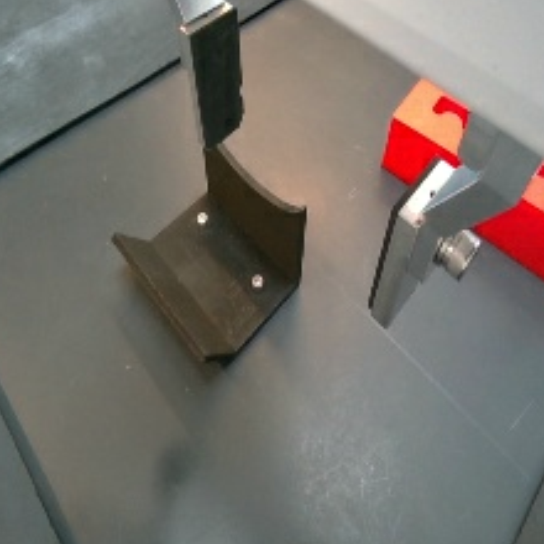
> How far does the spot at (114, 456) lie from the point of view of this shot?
Estimated at 276 millimeters.
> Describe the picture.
Two gripper fingers hover over a dark grey surface with a dark angled holder fixed by two screws and a red block-like object at the right.
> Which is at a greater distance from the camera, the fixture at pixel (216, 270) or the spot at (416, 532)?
The more distant is the fixture at pixel (216, 270).
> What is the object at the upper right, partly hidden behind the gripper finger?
A red block-like object
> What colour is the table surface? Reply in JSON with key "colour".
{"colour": "grey"}
